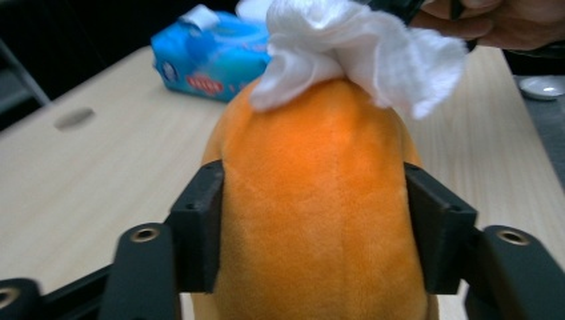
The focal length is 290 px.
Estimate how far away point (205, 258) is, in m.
0.069
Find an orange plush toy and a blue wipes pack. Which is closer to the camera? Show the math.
Orange plush toy: pixel (312, 147), depth ≈ 7.9 cm
Blue wipes pack: pixel (212, 58), depth ≈ 32.2 cm
Depths: 7.9 < 32.2
Closer to the camera: orange plush toy
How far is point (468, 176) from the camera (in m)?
0.220
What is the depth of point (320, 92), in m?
0.087
